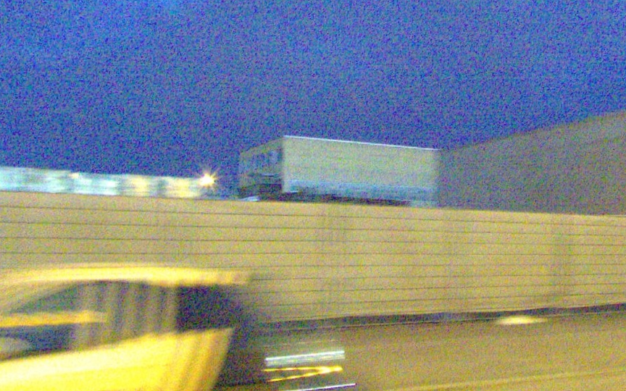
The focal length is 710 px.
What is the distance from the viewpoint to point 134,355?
15.7 feet

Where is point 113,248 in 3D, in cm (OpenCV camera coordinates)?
(-280, 75, 1099)

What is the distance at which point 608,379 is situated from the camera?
26.9 ft

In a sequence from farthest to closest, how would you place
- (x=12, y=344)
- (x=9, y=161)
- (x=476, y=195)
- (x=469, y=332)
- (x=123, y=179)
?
(x=123, y=179) > (x=9, y=161) > (x=476, y=195) > (x=469, y=332) > (x=12, y=344)

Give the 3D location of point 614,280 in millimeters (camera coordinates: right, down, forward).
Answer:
(6509, 1749, 14511)

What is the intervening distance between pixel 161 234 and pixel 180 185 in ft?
143

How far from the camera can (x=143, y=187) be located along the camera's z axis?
53.5 m

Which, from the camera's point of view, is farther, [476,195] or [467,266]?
[476,195]

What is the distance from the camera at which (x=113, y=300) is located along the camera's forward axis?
4827 millimetres

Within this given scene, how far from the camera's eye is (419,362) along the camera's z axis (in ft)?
29.7

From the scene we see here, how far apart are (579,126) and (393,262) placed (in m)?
14.4

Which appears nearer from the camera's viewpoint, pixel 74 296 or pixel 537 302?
pixel 74 296

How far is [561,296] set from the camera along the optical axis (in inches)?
546

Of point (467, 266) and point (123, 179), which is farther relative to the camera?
point (123, 179)

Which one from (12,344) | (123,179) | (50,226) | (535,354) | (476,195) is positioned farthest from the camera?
(123,179)

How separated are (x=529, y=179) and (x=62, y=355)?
79.1 feet

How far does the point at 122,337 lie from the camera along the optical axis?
481 cm

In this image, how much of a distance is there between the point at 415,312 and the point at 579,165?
13.9 metres

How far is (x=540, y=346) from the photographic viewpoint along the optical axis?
10215 millimetres

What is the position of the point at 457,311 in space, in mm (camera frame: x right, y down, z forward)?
(2691, 2083, 13010)

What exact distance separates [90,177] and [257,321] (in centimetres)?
5022

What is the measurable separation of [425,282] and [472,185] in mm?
18551

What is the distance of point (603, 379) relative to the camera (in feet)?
27.0
